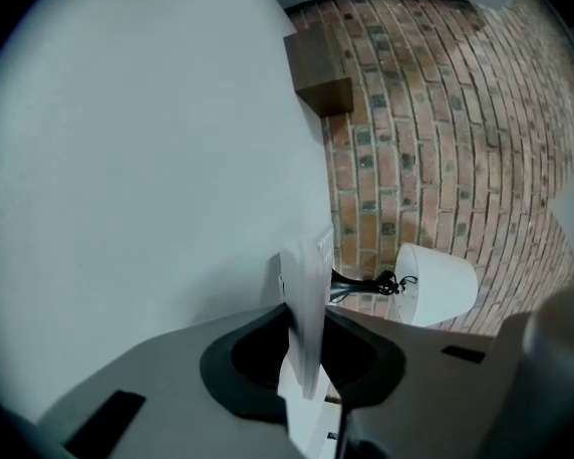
1. Looking at this photo, would you say pixel (211,186) is nearer to the camera than pixel (283,188)? Yes or no?
yes
2. From the camera's point of view, is pixel (219,259) or pixel (384,159) farther away?
pixel (384,159)
3. Say how far pixel (406,188) is from pixel (384,159). Use centimetres. Number only.
9.9
4. Give the depth of pixel (236,236) relative to the camera. Use centimetres. Number only.
11.2
5. What's the camera's distance to pixel (271,151)? Use centimetres. Number only.
15.7
